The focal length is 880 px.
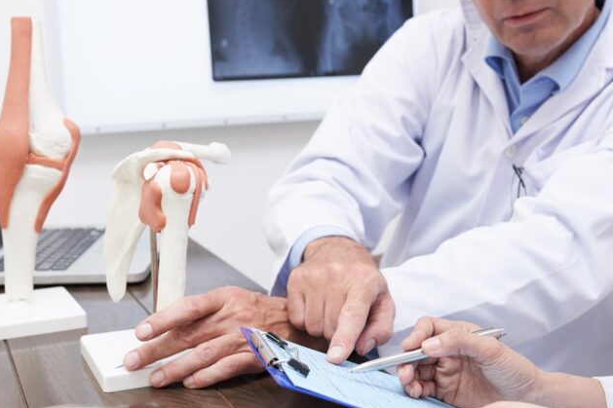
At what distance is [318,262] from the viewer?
47.2 inches

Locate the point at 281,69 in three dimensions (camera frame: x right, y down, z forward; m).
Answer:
(-0.08, -0.40, 2.65)

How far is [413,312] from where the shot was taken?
1.16 meters

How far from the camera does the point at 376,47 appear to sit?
9.08ft

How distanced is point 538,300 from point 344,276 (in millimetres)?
325

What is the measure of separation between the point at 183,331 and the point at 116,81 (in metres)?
1.60

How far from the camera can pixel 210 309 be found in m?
1.02

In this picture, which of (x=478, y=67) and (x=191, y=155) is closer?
(x=191, y=155)

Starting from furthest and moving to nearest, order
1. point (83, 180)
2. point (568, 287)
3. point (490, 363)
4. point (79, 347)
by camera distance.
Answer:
point (83, 180) > point (568, 287) > point (79, 347) > point (490, 363)

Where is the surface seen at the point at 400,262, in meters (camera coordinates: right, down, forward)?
(0.19, 0.12, 1.78)

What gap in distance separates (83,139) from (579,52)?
146 centimetres

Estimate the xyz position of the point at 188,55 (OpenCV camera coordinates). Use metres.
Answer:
(-0.34, -0.42, 2.54)

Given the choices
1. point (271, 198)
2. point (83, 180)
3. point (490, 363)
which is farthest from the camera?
point (83, 180)

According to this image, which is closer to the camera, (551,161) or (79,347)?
(79,347)

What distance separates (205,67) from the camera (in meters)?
2.57

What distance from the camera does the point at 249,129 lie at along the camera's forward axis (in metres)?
2.67

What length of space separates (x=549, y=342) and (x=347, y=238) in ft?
1.37

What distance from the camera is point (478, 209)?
159 centimetres

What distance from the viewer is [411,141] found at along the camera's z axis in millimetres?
1660

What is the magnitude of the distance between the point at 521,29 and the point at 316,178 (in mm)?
436

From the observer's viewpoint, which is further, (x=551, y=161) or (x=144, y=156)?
(x=551, y=161)

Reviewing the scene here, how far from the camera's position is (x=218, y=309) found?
1041 mm

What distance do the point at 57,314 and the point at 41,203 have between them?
0.15 meters
